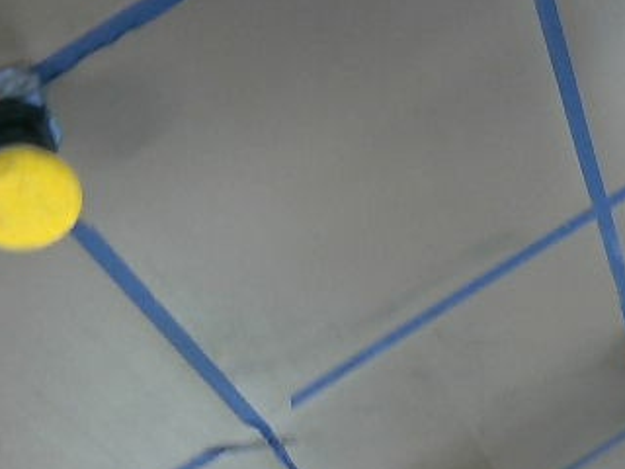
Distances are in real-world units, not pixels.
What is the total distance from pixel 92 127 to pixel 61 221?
0.266ft

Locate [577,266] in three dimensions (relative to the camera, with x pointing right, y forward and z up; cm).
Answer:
(16.0, 54.8, -1.9)

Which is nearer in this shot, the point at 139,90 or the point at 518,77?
the point at 139,90

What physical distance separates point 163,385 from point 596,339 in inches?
11.41

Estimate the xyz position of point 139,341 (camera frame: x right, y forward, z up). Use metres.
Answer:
(-0.087, 0.461, -0.054)

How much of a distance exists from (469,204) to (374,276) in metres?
0.064

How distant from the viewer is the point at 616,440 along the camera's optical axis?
67.3 cm

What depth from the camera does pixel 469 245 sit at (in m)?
0.506

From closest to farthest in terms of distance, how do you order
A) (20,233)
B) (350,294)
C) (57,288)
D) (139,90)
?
(20,233) → (139,90) → (57,288) → (350,294)

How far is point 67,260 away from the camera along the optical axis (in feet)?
1.382

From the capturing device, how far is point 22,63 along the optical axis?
366 mm

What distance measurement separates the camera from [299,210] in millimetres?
452

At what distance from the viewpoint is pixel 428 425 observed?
58.1 centimetres

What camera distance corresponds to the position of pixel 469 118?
18.03 inches

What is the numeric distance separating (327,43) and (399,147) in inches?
2.78

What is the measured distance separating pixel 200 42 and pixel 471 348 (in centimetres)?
26.7

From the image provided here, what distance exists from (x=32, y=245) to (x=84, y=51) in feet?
0.306

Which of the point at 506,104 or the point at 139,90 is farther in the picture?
the point at 506,104

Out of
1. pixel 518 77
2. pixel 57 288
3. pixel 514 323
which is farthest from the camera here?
pixel 514 323

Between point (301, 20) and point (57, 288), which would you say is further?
point (57, 288)

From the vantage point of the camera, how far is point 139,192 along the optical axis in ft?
1.362

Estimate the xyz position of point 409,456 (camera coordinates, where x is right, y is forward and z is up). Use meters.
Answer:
(0.064, 0.593, -0.146)

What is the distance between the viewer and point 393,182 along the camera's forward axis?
0.463 m
